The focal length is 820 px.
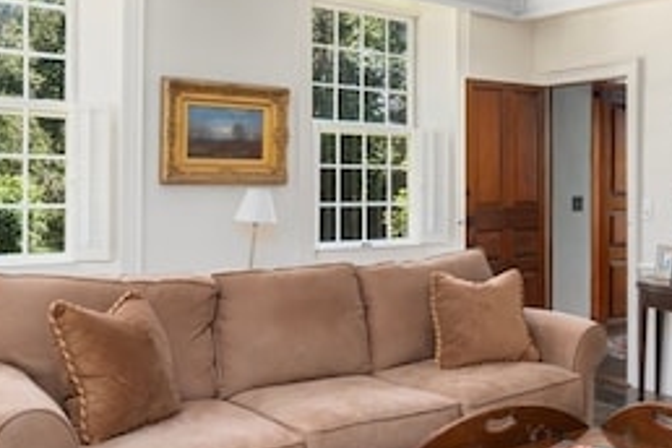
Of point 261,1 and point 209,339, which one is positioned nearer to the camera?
point 209,339

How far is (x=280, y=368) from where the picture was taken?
326 centimetres

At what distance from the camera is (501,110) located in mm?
5634

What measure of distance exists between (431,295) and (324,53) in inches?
90.9

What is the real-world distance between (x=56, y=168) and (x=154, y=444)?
2427mm

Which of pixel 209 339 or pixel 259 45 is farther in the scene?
pixel 259 45

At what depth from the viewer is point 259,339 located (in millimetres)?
3263

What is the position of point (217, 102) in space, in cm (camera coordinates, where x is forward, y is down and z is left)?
(468, -66, 60)

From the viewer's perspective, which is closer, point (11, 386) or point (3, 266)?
point (11, 386)

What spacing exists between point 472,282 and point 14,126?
245 centimetres

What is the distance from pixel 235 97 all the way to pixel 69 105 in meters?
0.81

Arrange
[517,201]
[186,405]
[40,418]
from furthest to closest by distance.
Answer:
1. [517,201]
2. [186,405]
3. [40,418]

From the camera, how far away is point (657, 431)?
7.90 feet

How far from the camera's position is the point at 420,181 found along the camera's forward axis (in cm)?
562

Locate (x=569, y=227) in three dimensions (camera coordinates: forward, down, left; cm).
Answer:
(671, 4, -195)

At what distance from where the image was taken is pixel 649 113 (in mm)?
4790

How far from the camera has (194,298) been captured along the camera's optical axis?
322 centimetres

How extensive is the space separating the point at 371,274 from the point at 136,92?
1.68 meters

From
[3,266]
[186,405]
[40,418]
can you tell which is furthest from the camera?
[3,266]

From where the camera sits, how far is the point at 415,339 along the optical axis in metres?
3.57

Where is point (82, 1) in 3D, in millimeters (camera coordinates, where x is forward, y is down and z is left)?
(4656, -1167, 1271)

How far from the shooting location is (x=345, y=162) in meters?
5.43

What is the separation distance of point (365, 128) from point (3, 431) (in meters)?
3.43
